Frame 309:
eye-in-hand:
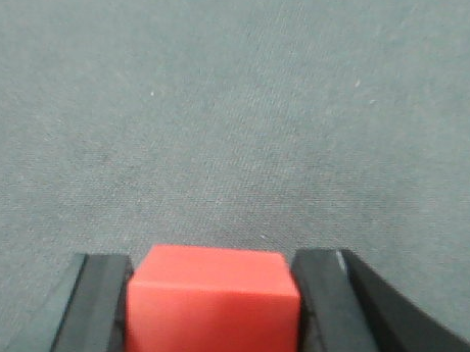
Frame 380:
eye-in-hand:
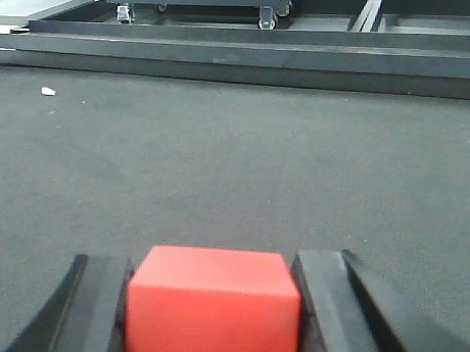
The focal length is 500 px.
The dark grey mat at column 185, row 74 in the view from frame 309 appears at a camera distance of 35.5 centimeters.
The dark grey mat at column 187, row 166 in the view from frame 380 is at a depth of 76.3 centimeters.
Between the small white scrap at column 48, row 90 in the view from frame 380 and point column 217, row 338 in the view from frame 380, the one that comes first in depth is point column 217, row 338 in the view from frame 380.
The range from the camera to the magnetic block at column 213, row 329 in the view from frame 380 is 10.1 centimeters.
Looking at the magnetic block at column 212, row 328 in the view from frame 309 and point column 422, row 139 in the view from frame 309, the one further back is point column 422, row 139 in the view from frame 309.
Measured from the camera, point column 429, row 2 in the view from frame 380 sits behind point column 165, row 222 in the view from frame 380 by 108.7 centimeters.
